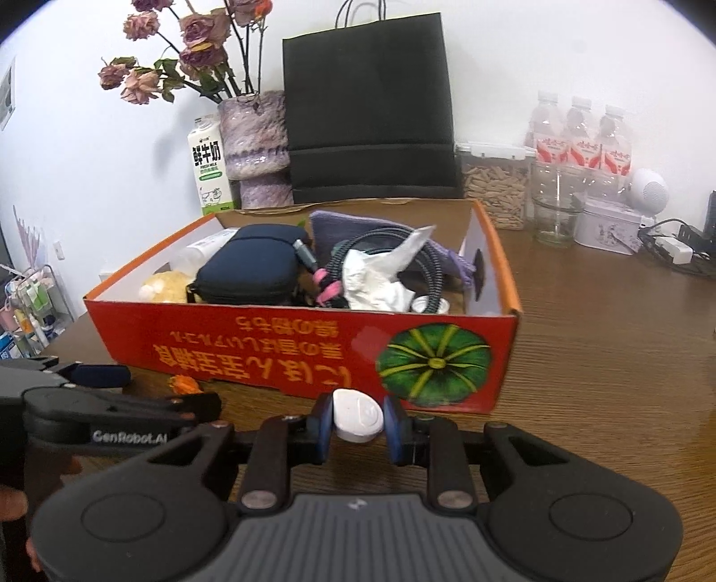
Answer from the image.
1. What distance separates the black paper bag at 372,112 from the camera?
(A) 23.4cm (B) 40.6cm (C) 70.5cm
B
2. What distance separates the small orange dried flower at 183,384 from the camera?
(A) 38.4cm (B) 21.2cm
B
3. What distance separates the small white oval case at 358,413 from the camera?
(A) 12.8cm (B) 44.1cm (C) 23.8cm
A
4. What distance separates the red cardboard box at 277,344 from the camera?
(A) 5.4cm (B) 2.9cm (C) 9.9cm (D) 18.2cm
D
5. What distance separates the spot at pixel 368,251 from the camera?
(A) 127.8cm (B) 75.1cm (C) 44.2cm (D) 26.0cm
D
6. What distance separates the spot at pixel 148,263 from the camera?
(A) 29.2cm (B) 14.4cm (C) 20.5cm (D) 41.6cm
A
